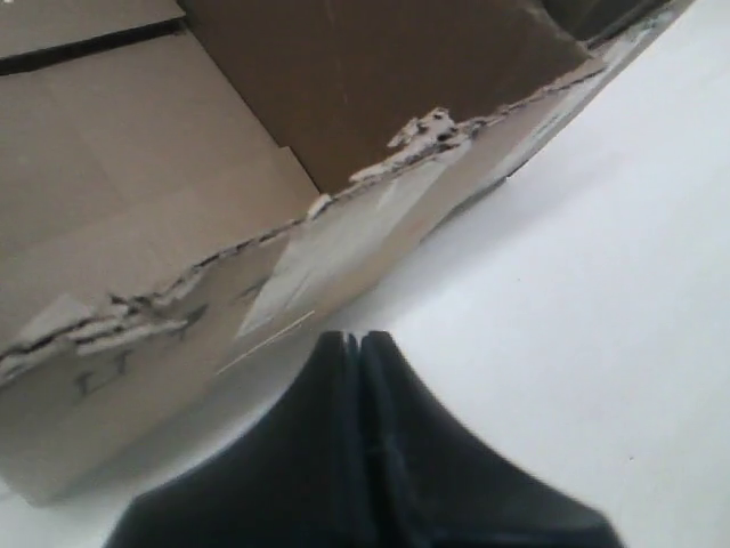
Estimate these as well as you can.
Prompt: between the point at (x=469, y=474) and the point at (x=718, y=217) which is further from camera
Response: The point at (x=718, y=217)

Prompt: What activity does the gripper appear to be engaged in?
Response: Approaching or moving near a cardboard box

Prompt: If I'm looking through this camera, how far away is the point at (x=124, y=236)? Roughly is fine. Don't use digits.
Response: Thirty centimetres

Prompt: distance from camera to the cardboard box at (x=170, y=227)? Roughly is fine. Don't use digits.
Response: Thirty-one centimetres

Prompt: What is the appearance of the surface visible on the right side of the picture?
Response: A plain white surface

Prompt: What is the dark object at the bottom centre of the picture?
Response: The gripper's closed jaws

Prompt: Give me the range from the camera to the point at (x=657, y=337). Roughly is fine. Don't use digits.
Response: Forty centimetres

